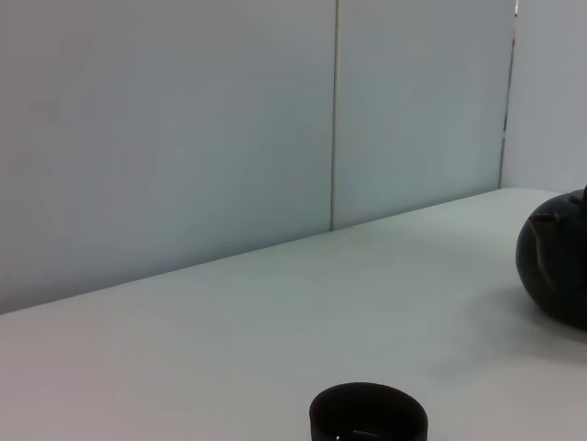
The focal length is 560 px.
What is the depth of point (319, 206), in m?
0.644
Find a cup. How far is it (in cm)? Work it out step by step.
Location: (367, 416)
Edges: (309, 411), (425, 411)
Size in pixels = 425 - 309 = 116 px
Physical size ≈ 5.2 cm
Distance = focal length · physical size / size in pixels = 560 · 5.2 / 116 = 25.1 cm
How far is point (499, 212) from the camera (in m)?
0.754
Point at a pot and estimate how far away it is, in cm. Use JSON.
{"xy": [559, 266], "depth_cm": 36.1}
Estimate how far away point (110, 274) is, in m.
0.488
